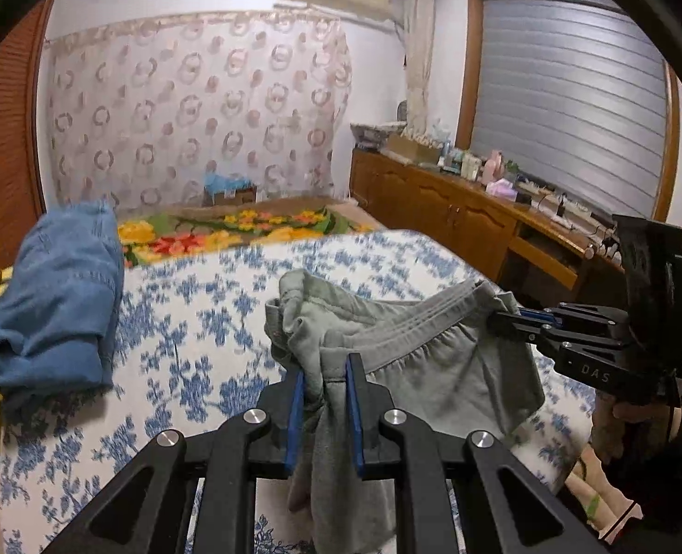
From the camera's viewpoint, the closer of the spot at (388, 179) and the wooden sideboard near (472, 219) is the wooden sideboard near (472, 219).
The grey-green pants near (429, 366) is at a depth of 5.5 in.
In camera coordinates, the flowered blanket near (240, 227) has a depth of 43.9 in.
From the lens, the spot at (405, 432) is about 2.6 in away.
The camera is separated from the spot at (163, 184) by 62.9 in.
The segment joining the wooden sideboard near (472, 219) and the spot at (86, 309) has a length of 61.9 in.
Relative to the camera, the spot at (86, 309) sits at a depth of 6.5 in.
